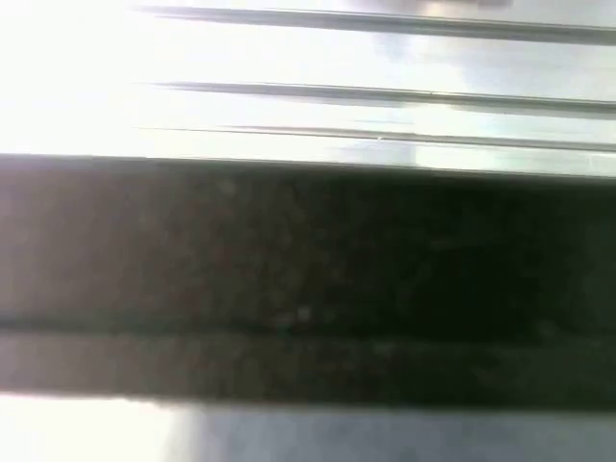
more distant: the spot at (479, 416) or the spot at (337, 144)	The spot at (337, 144).
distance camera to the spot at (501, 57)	20.0 cm.
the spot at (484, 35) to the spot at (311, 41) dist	9.2 cm.
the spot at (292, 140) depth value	19.9 cm.
